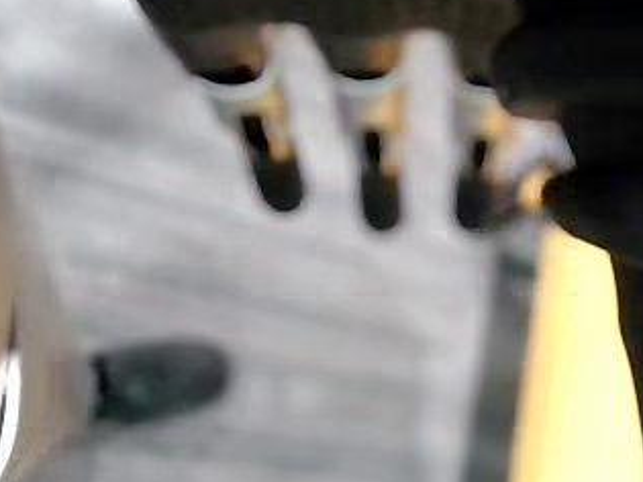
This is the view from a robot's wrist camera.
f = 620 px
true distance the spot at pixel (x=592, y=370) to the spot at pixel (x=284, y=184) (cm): 35.0
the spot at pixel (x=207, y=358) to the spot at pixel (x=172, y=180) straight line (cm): 15.7
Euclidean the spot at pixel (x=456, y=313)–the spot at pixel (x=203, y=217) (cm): 26.6
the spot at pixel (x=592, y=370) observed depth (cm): 44.6
